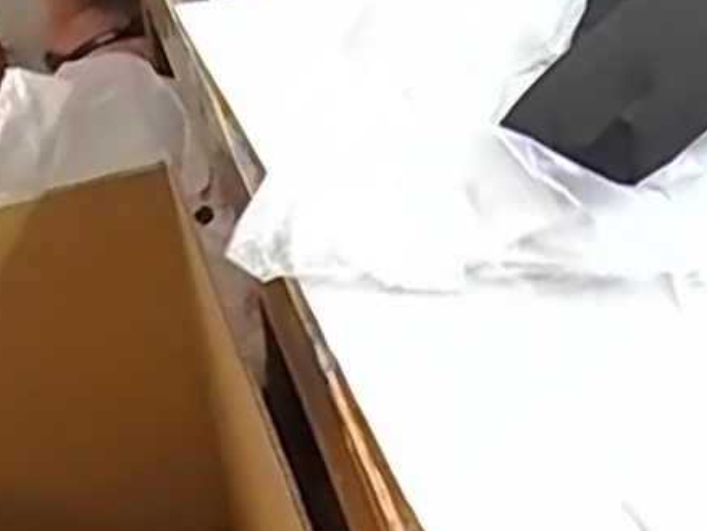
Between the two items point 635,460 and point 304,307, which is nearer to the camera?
point 635,460

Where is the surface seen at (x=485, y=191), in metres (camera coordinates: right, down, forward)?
(0.074, -0.042, 0.655)

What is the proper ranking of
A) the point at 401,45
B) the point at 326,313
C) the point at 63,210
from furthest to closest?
the point at 63,210 → the point at 401,45 → the point at 326,313

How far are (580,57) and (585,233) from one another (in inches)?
4.13

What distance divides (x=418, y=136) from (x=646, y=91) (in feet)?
0.45

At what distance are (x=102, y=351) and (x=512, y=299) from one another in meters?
0.56

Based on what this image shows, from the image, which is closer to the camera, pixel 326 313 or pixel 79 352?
pixel 326 313

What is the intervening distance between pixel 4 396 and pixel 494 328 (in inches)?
25.00

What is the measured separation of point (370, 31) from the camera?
74.8 centimetres

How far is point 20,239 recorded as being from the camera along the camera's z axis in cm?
96.9

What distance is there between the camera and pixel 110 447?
1172 millimetres

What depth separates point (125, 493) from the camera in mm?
1221

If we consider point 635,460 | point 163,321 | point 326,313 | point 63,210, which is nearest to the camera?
point 635,460

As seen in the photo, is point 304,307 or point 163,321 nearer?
point 304,307

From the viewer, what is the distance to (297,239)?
2.167ft

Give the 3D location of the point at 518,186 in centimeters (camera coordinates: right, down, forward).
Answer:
(9.2, -4.4, 64.8)

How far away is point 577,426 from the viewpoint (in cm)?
57.7

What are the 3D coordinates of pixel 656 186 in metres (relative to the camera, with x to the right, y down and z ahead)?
(0.164, -0.043, 0.635)

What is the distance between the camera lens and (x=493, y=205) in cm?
64.8

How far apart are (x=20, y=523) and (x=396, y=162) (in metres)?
0.74

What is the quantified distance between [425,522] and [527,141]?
0.697 ft

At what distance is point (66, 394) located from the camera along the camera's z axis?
3.655ft

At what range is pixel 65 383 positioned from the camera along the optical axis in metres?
1.10
